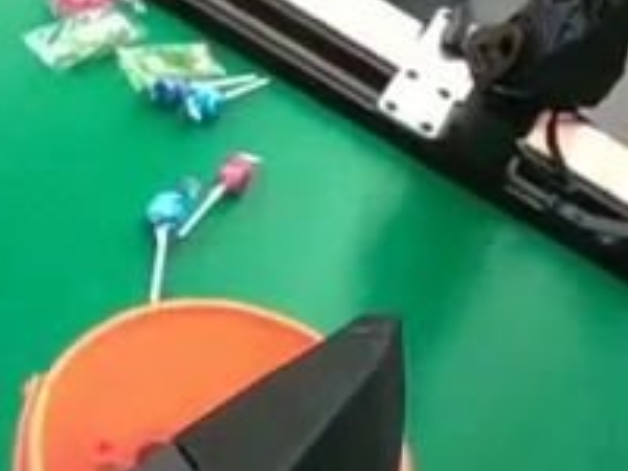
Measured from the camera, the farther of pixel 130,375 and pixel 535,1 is pixel 535,1.
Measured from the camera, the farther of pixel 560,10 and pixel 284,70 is pixel 284,70.
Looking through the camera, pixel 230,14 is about 31.2 inches away.
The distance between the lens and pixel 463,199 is 30.0 inches.
